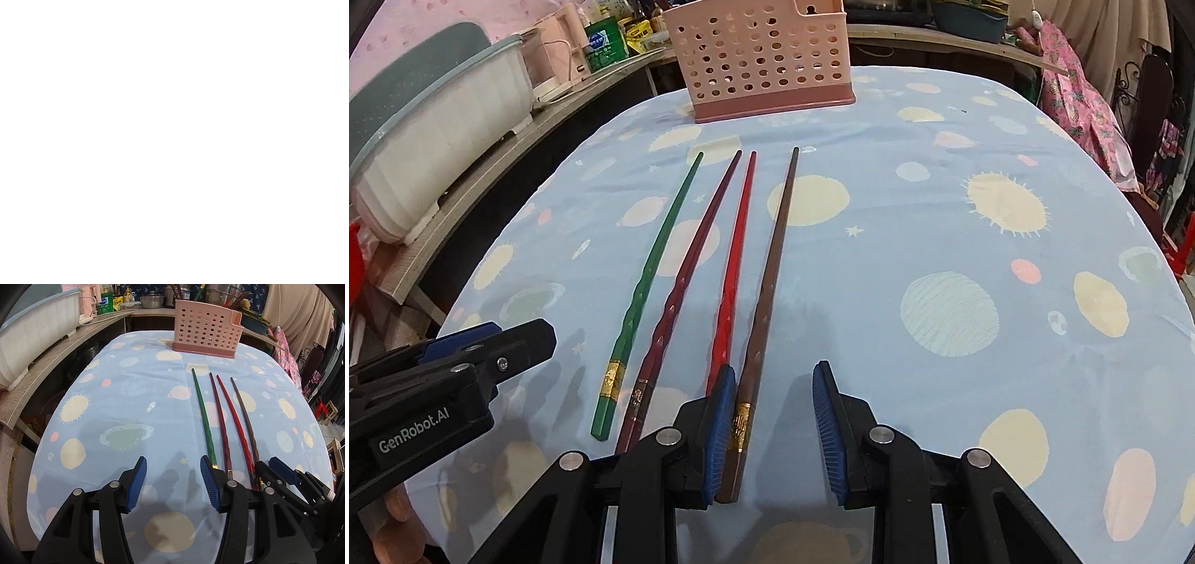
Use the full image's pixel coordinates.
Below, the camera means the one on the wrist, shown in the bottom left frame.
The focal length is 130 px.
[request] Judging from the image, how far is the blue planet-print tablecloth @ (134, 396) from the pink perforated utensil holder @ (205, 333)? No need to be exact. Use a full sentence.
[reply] The Euclidean distance from the blue planet-print tablecloth @ (134, 396) to the pink perforated utensil holder @ (205, 333) measures 242mm.
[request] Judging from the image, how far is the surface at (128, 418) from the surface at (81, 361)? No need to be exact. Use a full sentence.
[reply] The Euclidean distance from the surface at (128, 418) to the surface at (81, 361) measures 554mm.
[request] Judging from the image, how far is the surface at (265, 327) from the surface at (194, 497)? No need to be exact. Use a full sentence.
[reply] The Euclidean distance from the surface at (265, 327) to the surface at (194, 497) measures 1073mm.
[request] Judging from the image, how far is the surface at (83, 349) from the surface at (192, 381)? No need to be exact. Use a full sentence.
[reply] The Euclidean distance from the surface at (83, 349) to the surface at (192, 381) measures 585mm.
